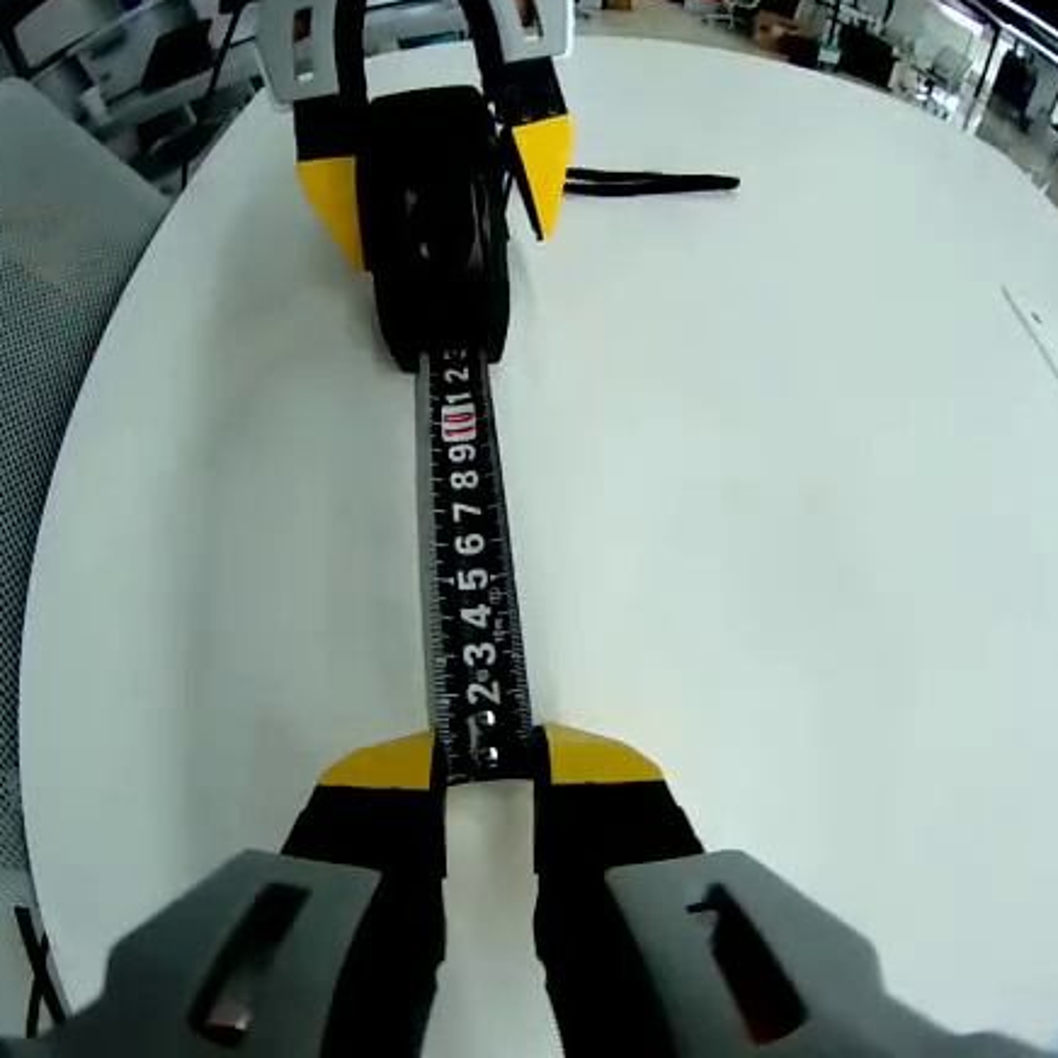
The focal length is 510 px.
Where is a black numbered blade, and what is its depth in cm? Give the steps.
Position in the image: (469, 571)
Endpoints: (424, 570), (511, 562)
Size in the image = √((511 − 424)² + (570 − 562)²) = 87 px
Real size ≈ 2.3 cm
Depth = focal length × real size ÷ size in the image = 510 × 2.3 ÷ 87 = 13.5 cm
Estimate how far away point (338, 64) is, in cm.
11.2
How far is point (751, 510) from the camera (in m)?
0.15
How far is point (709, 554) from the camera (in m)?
0.14
